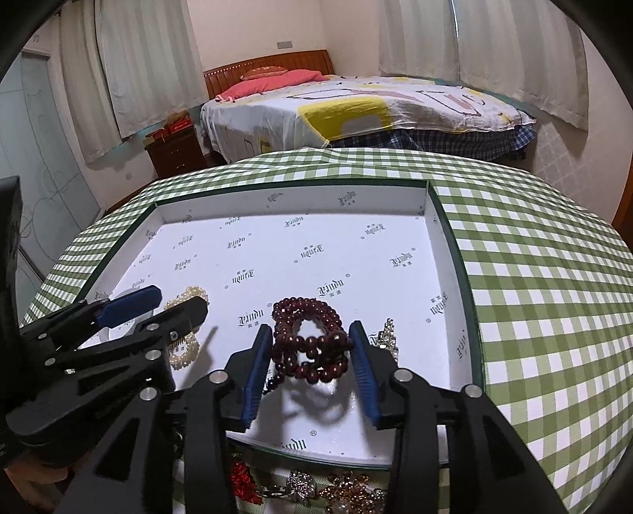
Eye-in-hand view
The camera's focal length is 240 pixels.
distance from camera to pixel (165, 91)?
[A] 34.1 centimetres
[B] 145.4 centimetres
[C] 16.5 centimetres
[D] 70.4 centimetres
B
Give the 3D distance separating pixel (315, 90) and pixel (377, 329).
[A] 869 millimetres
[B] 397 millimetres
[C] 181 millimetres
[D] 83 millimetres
A
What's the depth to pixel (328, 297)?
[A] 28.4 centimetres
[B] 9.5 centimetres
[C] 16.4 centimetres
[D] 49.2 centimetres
C
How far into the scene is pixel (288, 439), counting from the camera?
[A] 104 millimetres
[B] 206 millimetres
A
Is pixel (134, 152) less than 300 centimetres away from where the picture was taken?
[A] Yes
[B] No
A
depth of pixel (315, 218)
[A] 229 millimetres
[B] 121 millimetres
A
